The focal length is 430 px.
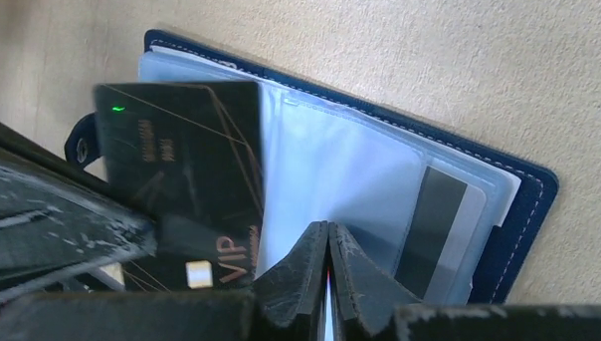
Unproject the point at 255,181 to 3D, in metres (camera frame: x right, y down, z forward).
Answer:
(-0.017, 0.004, 0.164)

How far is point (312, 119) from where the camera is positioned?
0.481 feet

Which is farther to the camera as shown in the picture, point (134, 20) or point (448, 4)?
point (134, 20)

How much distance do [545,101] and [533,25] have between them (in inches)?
0.79

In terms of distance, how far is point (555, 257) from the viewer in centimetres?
12.0

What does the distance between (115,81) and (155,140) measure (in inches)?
2.66

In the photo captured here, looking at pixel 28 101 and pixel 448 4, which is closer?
pixel 448 4

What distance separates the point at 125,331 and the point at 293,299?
0.050 metres

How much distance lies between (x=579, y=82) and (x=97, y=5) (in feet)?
0.632

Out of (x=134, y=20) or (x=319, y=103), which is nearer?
(x=319, y=103)

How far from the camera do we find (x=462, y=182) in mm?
125

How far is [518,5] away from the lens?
0.106 metres

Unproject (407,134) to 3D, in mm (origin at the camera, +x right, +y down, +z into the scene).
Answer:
(33, -11, 131)

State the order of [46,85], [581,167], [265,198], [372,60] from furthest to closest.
1. [46,85]
2. [265,198]
3. [372,60]
4. [581,167]

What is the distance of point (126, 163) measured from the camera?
157 millimetres

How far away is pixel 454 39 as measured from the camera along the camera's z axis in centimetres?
11.8

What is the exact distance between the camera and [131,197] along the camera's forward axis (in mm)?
161

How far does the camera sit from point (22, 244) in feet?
0.473

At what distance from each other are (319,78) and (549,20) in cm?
7.1

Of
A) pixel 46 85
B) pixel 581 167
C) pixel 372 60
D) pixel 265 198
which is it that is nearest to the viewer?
pixel 581 167

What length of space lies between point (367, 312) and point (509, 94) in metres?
0.076

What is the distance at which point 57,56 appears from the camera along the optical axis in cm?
22.5

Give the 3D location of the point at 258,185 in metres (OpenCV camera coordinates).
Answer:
(-0.016, 0.006, 0.164)
